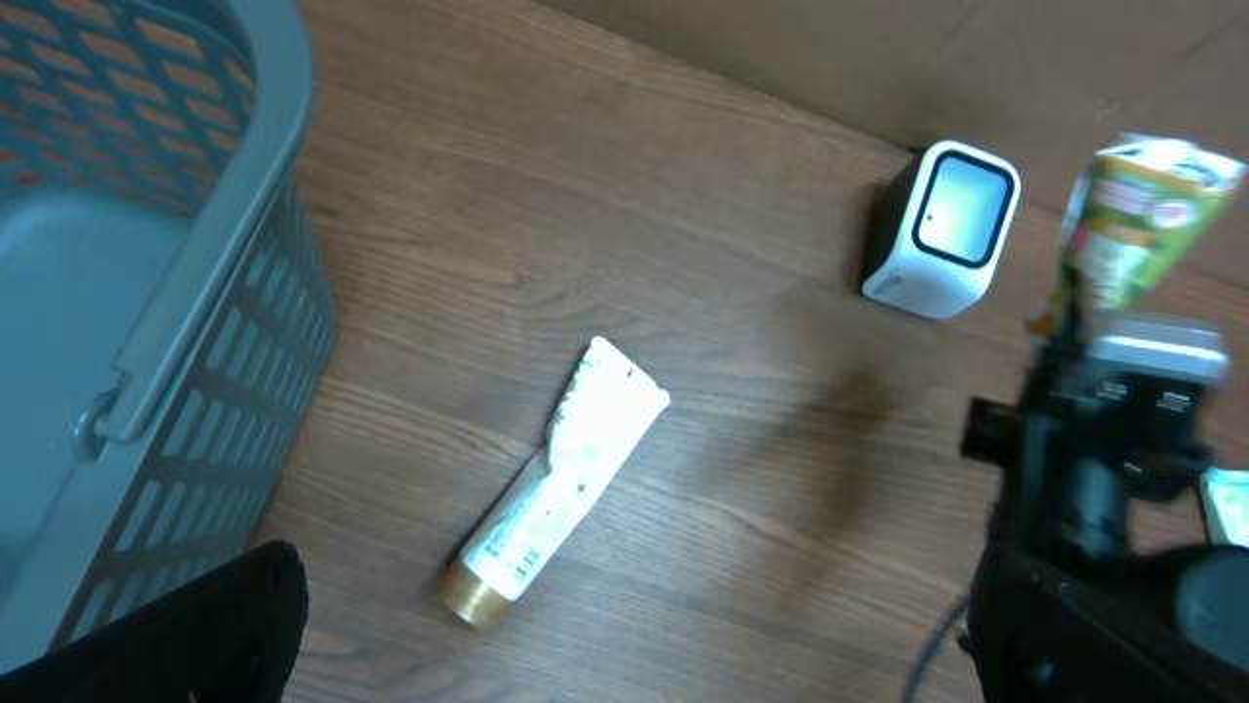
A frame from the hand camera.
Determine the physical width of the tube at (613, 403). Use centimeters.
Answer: Best guess: 5.6 cm.
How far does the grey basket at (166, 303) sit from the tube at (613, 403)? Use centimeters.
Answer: ~30.4 cm
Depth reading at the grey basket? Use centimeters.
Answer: Close to 19.5 cm.
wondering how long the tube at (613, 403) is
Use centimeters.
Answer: About 20.8 cm, I think.
